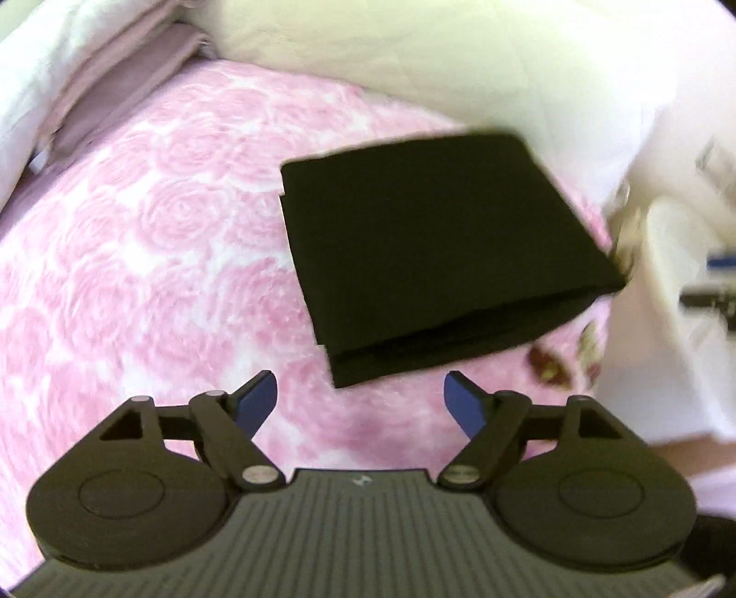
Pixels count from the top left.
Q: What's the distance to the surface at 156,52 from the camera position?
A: Close to 421 mm.
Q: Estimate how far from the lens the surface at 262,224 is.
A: Roughly 370 mm.
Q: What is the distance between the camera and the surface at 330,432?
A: Estimated at 273 mm.
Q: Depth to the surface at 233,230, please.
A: Maybe 365 mm.
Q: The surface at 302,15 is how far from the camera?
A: 414 mm, roughly.
